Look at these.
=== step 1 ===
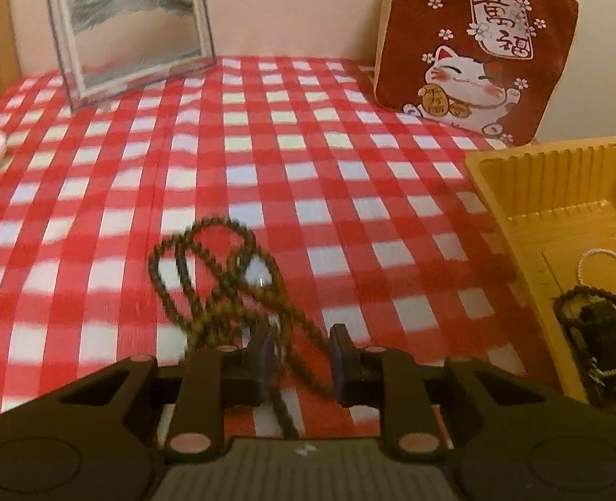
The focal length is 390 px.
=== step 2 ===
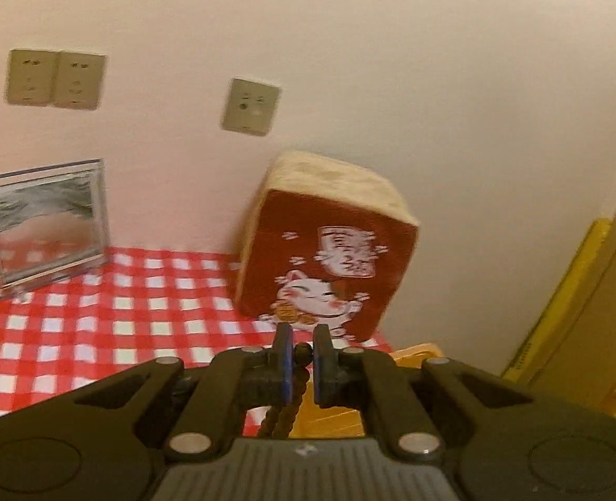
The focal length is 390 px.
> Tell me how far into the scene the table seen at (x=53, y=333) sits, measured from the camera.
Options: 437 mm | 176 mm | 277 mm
437 mm
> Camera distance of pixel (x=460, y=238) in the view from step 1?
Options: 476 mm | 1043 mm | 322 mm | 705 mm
322 mm
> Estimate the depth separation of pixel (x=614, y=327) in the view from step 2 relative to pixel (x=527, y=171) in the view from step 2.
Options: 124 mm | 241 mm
241 mm
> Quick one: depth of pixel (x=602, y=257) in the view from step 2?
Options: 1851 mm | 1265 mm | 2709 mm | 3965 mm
1265 mm
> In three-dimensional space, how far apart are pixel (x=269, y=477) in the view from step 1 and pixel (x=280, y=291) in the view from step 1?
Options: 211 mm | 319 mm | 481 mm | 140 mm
211 mm
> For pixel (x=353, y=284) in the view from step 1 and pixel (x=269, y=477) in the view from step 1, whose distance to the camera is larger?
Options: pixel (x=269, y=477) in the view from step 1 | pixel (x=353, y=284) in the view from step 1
pixel (x=353, y=284) in the view from step 1
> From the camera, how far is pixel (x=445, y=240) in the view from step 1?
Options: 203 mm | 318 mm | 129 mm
318 mm
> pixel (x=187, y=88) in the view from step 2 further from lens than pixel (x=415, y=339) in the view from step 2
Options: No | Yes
No
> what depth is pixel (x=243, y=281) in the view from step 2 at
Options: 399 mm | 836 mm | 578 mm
578 mm
